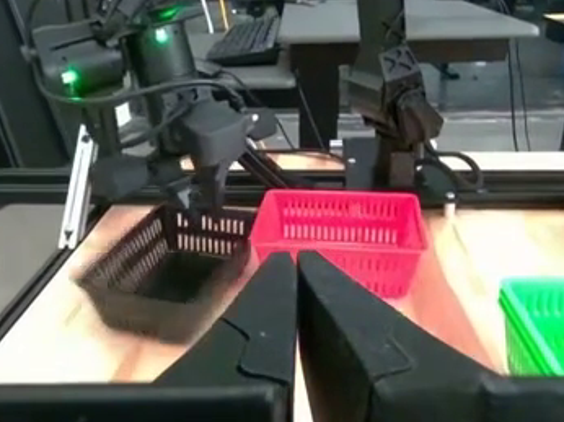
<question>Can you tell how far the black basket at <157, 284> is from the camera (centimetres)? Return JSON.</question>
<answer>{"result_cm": 50.7}</answer>
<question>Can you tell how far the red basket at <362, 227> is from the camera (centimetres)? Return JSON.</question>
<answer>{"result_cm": 54.2}</answer>
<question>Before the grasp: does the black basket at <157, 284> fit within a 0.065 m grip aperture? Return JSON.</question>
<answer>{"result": false}</answer>
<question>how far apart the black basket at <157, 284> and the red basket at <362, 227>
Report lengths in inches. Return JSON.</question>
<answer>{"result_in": 8.5}</answer>
